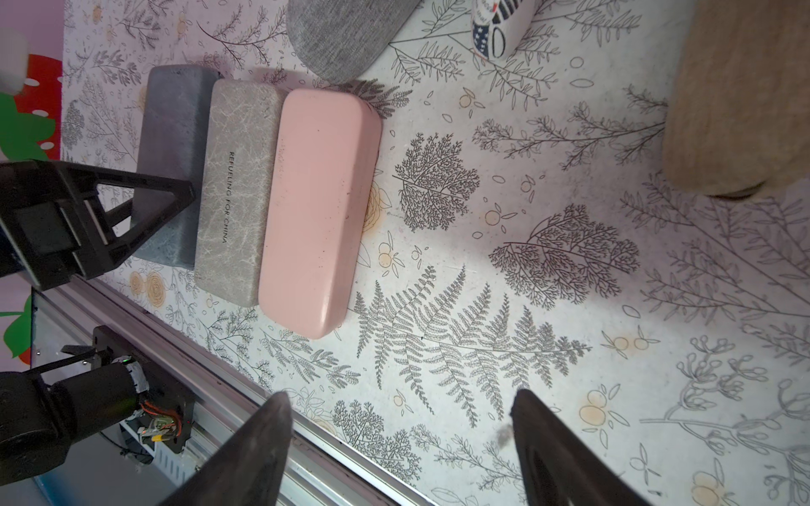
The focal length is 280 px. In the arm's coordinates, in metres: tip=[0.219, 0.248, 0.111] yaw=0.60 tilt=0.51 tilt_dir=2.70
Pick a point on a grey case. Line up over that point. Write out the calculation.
Grey case: at (236, 192)
Where the gripper would land: (443, 325)
Error right in the image ≈ -0.171 m
Error up in the image ≈ 0.090 m
Image right, in the arm's axes = (cos(yaw), sin(yaw)) = (cos(0.60), sin(0.60)) = (0.825, 0.565)
Image up, in the arm's axes = (-sin(yaw), cos(yaw)) = (-0.565, 0.825)
Move = error right × image right + error up × image up = -0.171 × (0.825, 0.565) + 0.090 × (-0.565, 0.825) = (-0.192, -0.022) m
Target = tip + move = (0.219, 0.248) + (-0.192, -0.022) = (0.027, 0.226) m
Distance to move = √((-0.192)² + (-0.022)²) = 0.193 m
Lined up before moving (within 0.02 m)? 0.193 ≥ 0.02, so no
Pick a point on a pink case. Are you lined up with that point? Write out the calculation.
Pink case: at (319, 209)
Where the gripper would land: (443, 325)
Error right in the image ≈ -0.090 m
Error up in the image ≈ 0.075 m
Image right, in the arm's axes = (cos(yaw), sin(yaw)) = (cos(0.60), sin(0.60)) = (0.825, 0.565)
Image up, in the arm's axes = (-sin(yaw), cos(yaw)) = (-0.565, 0.825)
Move = error right × image right + error up × image up = -0.090 × (0.825, 0.565) + 0.075 × (-0.565, 0.825) = (-0.117, 0.011) m
Target = tip + move = (0.219, 0.248) + (-0.117, 0.011) = (0.102, 0.259) m
Distance to move = √((-0.117)² + 0.011²) = 0.118 m
Lined up (within 0.02 m)? 0.118 ≥ 0.02, so no
